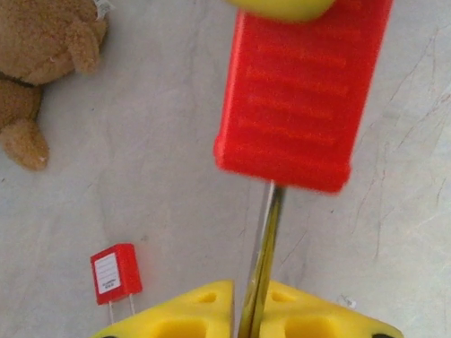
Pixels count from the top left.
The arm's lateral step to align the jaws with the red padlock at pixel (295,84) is 7 mm right.
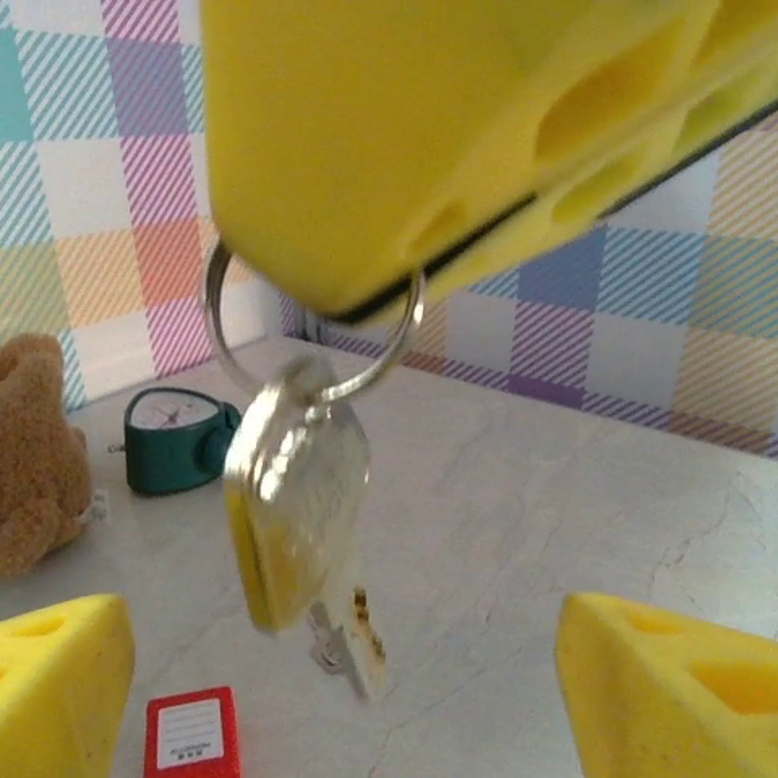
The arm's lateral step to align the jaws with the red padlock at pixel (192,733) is 63 mm left.
